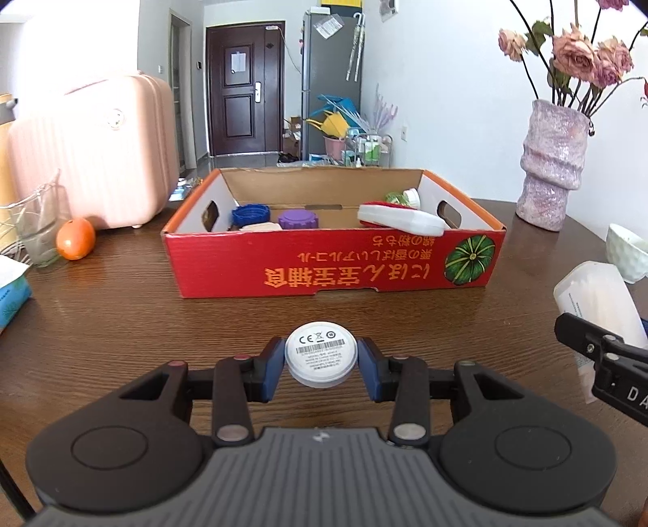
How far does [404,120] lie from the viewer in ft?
5.40

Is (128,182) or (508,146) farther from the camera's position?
(508,146)

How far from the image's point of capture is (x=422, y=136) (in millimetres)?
1444

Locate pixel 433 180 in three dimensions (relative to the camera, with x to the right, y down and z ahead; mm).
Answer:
(167, -135, 420)

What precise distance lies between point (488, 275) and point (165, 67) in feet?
11.32

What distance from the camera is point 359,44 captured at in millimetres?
2256

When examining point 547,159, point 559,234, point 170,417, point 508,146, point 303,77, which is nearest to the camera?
point 170,417

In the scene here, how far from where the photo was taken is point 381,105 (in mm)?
2026

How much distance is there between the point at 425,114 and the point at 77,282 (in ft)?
5.25

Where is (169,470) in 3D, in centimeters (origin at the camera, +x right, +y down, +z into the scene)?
(-2.9, 3.8, 4.3)

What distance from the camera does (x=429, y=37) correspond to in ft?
3.73

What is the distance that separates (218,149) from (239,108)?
717 millimetres

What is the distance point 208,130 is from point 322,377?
482.8 cm

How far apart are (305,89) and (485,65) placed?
2093 millimetres

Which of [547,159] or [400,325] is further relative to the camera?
[547,159]

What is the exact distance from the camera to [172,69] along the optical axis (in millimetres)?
2625

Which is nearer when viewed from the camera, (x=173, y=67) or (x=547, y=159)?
(x=547, y=159)

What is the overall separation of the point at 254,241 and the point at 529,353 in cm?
26.0

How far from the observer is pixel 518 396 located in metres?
0.07

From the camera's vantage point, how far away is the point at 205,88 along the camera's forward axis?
3.69 metres

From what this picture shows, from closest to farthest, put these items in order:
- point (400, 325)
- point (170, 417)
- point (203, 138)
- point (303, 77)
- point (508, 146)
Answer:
point (170, 417) < point (400, 325) < point (508, 146) < point (303, 77) < point (203, 138)

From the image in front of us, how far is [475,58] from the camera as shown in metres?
0.85

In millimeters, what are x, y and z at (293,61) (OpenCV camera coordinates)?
(-427, -3049, 3648)
